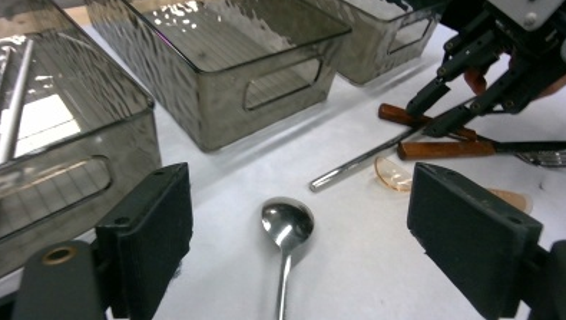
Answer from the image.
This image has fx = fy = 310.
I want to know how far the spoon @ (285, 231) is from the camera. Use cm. 20.6 cm
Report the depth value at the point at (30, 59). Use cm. 28.9 cm
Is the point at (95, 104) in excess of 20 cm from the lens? yes
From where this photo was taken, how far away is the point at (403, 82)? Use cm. 37.4 cm
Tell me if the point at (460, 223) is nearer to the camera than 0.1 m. yes
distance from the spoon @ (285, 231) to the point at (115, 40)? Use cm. 25.9 cm
